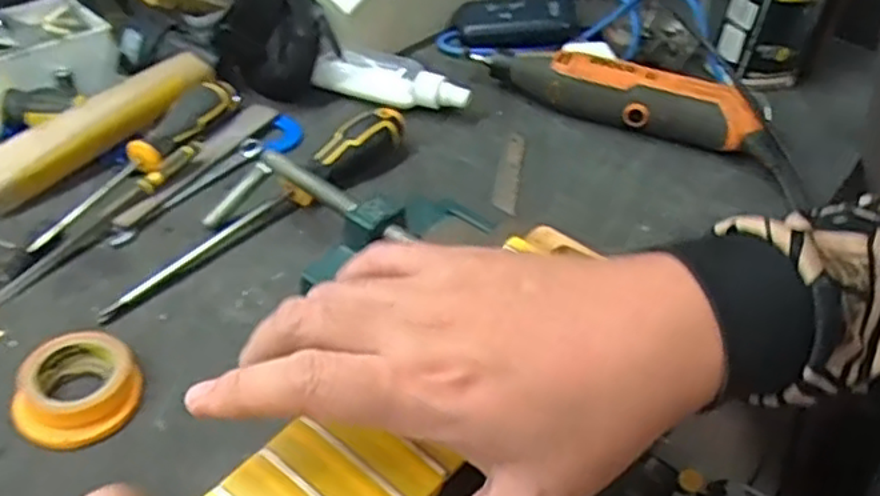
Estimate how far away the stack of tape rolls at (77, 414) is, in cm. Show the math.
Edges: (14, 390), (143, 390)
True span parallel to the image plane: about 6.6 cm
Span in the image = 143 - 14 = 129 px
Focal length: about 760 px
Distance = focal length * true span / span in the image = 760 * 6.6 / 129 = 38.9 cm
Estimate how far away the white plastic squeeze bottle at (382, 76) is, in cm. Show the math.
Edges: (316, 62), (470, 99)
True span parallel to the image plane: about 13.0 cm
Span in the image = sqrt((470 - 316)^2 + (99 - 62)^2) = 158 px
Distance = focal length * true span / span in the image = 760 * 13.0 / 158 = 62.5 cm
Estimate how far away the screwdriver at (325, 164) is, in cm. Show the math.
Edges: (99, 313), (404, 135)
True span parallel to the image plane: about 23.2 cm
Span in the image = sqrt((404 - 99)^2 + (313 - 135)^2) = 353 px
Distance = focal length * true span / span in the image = 760 * 23.2 / 353 = 49.9 cm
